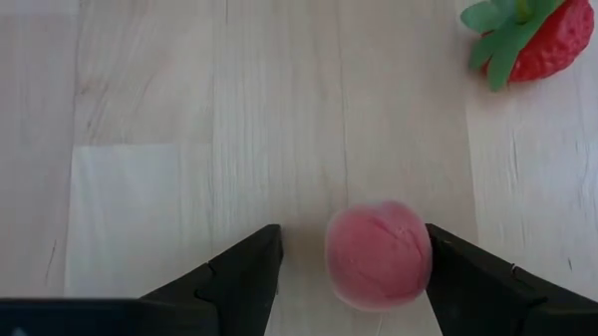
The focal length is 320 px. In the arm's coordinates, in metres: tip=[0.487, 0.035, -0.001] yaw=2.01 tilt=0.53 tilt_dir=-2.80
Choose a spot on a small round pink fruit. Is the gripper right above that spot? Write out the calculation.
Small round pink fruit: at (379, 255)
Where the gripper would land: (351, 239)
Gap right in the picture ≈ 0.003 m
Gap up in the picture ≈ -0.005 m
Picture right, in the arm's axes = (cos(yaw), sin(yaw)) = (cos(2.01), sin(2.01)) = (-0.425, 0.905)
Picture up, in the arm's axes = (-sin(yaw), cos(yaw)) = (-0.905, -0.425)
Move = gap right × picture right + gap up × picture up = 0.003 × (-0.425, 0.905) + (-0.005) × (-0.905, -0.425) = (0.003, 0.005) m
Target = tip + move = (0.487, 0.035) + (0.003, 0.005) = (0.490, 0.040) m
Length of the move = √(0.003² + 0.005²) = 0.006 m
Lined up (within 0.02 m)? 0.006 < 0.02, so yes
